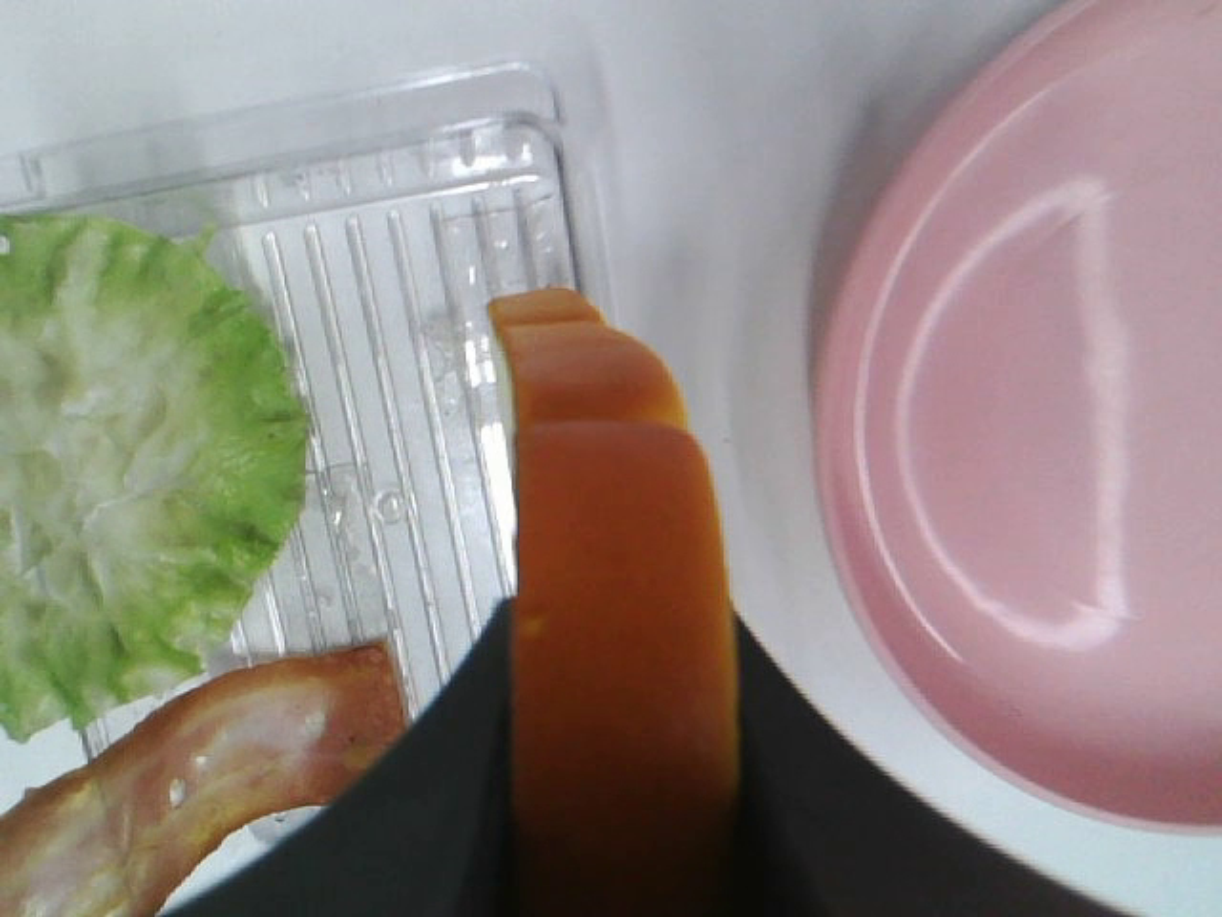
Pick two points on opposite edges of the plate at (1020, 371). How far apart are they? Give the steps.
Physical size ~ 17.6 cm
Edge pixels: (1019, 41), (1019, 784)
Size in the image = 784 - 41 = 743 px
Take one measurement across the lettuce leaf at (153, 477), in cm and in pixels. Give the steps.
Physical size ~ 10.9 cm
Edge pixels: (153, 235), (153, 690)
Size in the image = 690 - 235 = 455 px
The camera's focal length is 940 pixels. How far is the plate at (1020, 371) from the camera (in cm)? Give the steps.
Distance from the camera = focal length * physical size / size in the image = 940 * 17.6 / 743 = 22.3 cm
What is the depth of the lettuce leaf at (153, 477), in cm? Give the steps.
Distance from the camera = focal length * physical size / size in the image = 940 * 10.9 / 455 = 22.5 cm
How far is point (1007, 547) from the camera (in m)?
0.250
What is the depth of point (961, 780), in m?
0.269
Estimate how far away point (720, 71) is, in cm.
23.5
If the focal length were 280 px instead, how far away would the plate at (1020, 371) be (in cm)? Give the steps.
Distance from the camera = focal length * physical size / size in the image = 280 * 17.6 / 743 = 6.6 cm
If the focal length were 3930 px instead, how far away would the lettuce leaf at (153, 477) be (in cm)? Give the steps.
Distance from the camera = focal length * physical size / size in the image = 3930 * 10.9 / 455 = 94.1 cm
